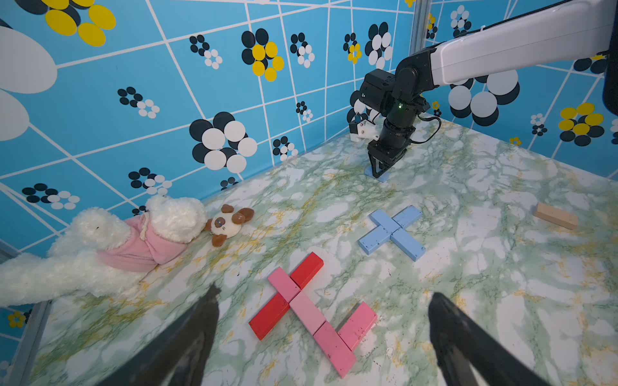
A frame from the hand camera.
The fluffy white plush toy at (106, 252) lies to the gripper's left.
The separation between the fingertips and the light blue block at (402, 239) measures 14.7 inches.
To line up on the pink foot block at (342, 358), the camera view shows the gripper should go down.
To line the gripper up with the pink foot block at (342, 358), it needs to move 1.3 inches to the right.
